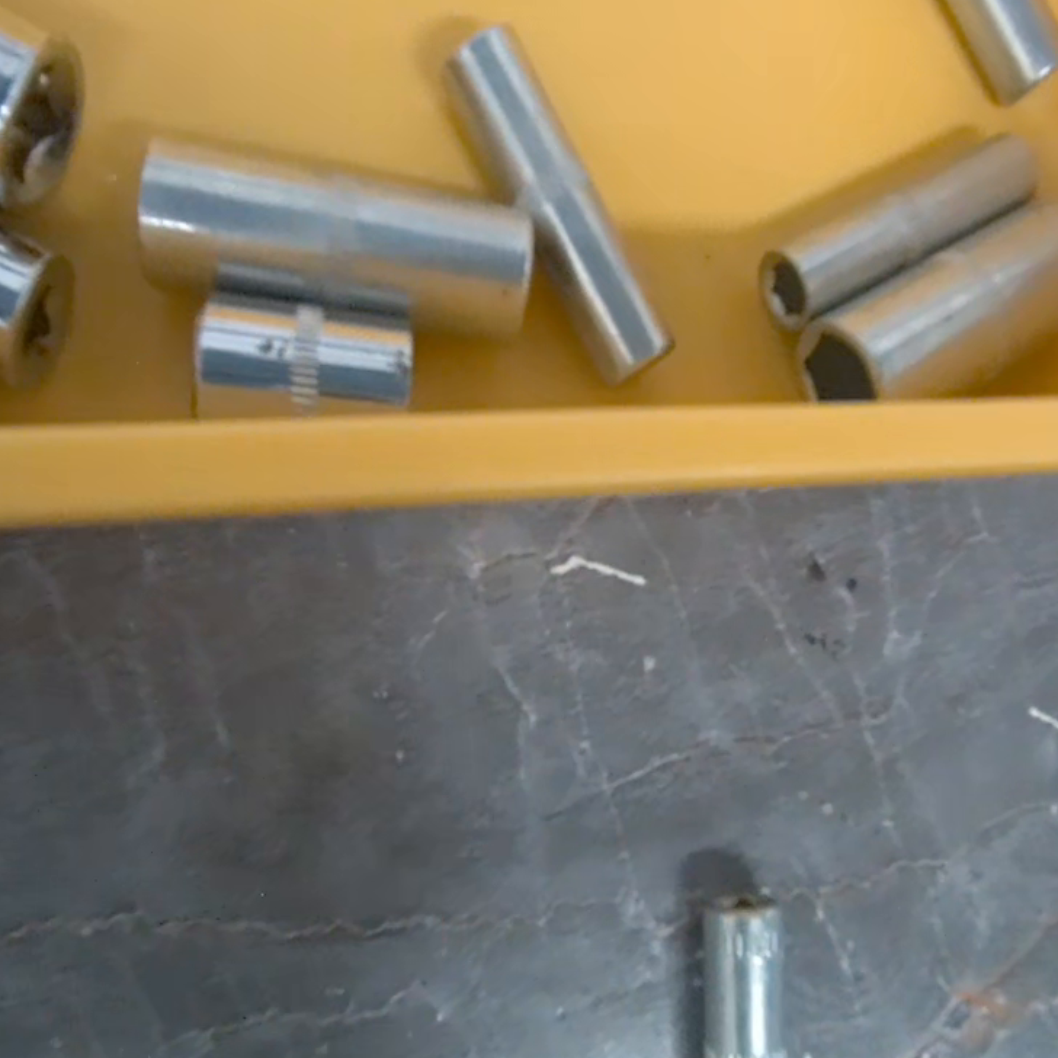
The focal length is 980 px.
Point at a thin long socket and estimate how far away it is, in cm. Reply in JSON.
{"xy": [964, 191], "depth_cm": 14.9}
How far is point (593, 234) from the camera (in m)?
0.134
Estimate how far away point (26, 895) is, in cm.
12.6
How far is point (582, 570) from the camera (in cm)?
14.6
